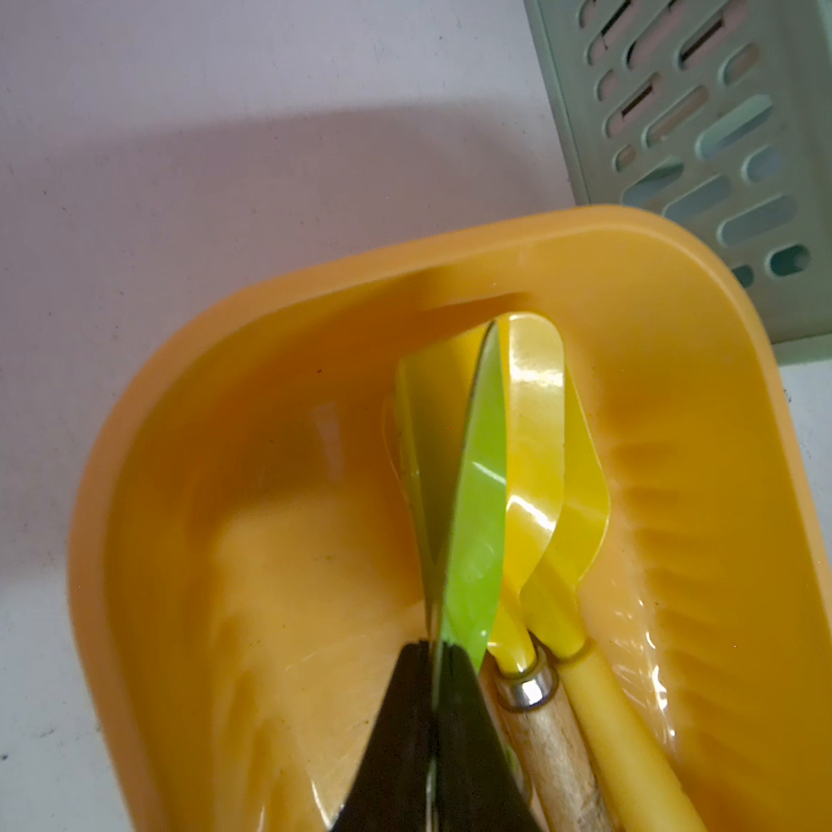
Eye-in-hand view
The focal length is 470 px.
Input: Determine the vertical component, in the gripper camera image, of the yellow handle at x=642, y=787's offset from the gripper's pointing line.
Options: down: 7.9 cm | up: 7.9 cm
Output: down: 7.9 cm
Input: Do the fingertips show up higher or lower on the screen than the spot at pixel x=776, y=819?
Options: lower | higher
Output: higher
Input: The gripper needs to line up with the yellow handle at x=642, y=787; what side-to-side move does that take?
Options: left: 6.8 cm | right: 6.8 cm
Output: right: 6.8 cm
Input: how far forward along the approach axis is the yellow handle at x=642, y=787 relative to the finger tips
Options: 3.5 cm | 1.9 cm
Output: 1.9 cm
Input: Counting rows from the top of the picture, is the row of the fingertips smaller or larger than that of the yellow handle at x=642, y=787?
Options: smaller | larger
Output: smaller
